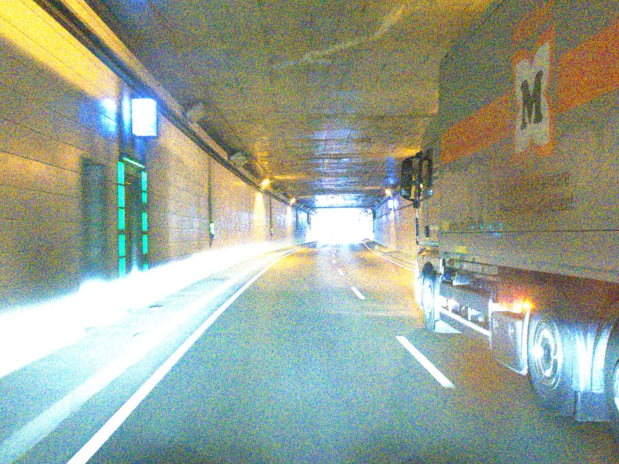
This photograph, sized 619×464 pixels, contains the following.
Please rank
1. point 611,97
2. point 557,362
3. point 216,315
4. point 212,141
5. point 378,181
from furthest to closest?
point 378,181 → point 212,141 → point 216,315 → point 557,362 → point 611,97

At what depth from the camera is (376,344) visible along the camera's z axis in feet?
29.8

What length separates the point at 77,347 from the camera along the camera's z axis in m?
7.66

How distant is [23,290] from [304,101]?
11.1m

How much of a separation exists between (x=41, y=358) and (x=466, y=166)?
17.8 feet

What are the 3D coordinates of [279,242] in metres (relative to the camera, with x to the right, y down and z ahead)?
(-2.37, 0.75, 51.65)

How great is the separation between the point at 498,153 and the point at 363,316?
17.9ft

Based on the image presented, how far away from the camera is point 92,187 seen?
8782 millimetres

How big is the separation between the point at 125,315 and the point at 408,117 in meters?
11.6

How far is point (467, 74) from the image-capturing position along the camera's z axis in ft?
27.1

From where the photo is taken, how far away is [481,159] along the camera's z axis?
305 inches

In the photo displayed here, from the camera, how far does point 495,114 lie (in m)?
7.23

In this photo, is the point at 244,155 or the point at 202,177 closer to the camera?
the point at 202,177

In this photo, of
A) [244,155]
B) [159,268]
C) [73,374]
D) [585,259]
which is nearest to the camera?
[585,259]

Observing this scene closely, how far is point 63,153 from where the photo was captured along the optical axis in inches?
303

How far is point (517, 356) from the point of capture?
6.64 m

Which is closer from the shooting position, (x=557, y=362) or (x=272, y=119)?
(x=557, y=362)

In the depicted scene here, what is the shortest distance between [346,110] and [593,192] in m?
13.3

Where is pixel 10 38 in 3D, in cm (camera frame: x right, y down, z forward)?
(-283, -175, 625)

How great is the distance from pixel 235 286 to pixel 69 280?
10.6m

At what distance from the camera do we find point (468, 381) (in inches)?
275

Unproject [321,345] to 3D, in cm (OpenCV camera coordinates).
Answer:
(16, 146, 893)
